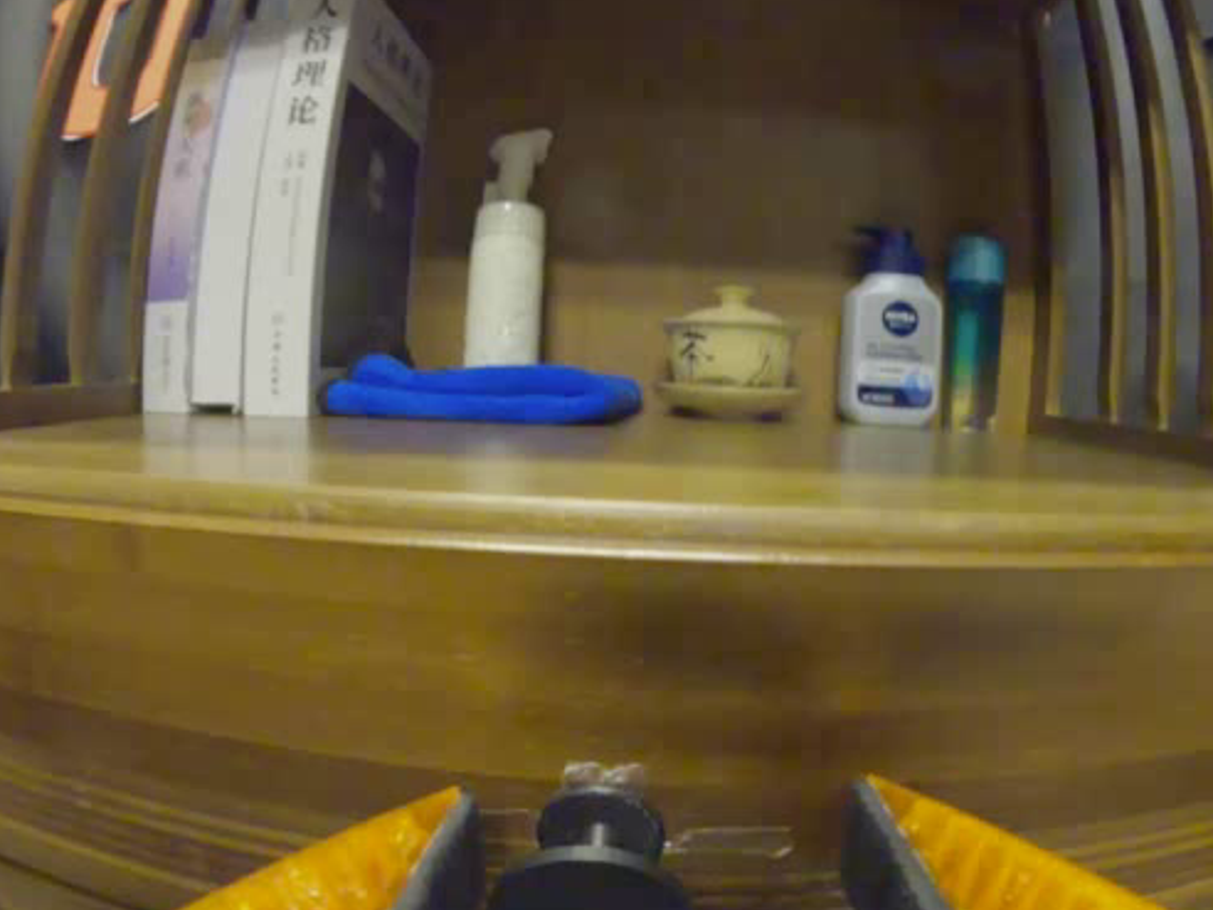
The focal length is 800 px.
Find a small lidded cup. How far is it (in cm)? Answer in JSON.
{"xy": [731, 346], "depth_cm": 43.0}
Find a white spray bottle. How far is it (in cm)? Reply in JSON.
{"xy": [506, 257], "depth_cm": 46.0}
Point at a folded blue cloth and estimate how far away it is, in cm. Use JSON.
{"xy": [481, 390], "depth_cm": 36.8}
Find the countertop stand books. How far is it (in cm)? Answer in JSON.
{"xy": [287, 203], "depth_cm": 33.8}
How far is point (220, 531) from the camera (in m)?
0.150
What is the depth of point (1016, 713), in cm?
15.6
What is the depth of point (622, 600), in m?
0.153
